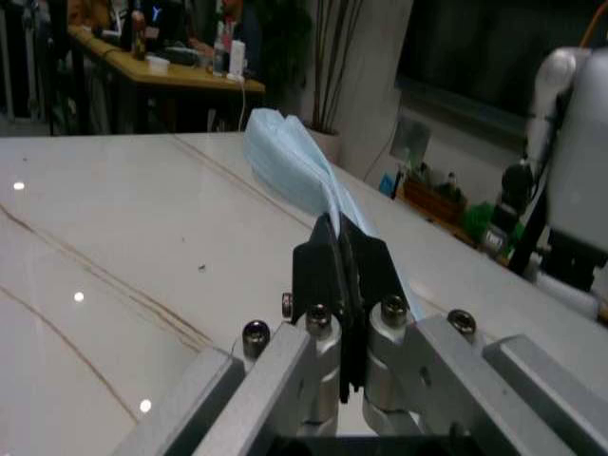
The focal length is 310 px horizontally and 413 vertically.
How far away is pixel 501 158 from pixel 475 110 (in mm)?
282

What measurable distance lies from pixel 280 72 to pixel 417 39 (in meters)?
1.132

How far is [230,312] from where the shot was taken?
0.383m

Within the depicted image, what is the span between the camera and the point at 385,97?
239.7 cm

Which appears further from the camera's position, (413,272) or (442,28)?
(442,28)

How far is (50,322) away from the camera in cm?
31.3

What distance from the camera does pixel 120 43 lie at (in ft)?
5.402

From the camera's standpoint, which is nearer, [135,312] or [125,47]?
[135,312]

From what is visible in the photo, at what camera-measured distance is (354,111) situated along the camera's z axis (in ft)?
8.524

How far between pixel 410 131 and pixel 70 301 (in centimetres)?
176.2

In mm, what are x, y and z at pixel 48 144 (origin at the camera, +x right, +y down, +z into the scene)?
(-497, -127, 599)

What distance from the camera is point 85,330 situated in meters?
0.316

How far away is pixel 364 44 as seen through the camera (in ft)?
8.069

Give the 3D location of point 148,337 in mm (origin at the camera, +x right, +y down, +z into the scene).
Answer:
(-164, 85, 327)

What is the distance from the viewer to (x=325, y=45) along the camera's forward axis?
2480 mm

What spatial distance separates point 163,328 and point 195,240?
15.4 cm

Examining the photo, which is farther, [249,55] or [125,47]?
[249,55]
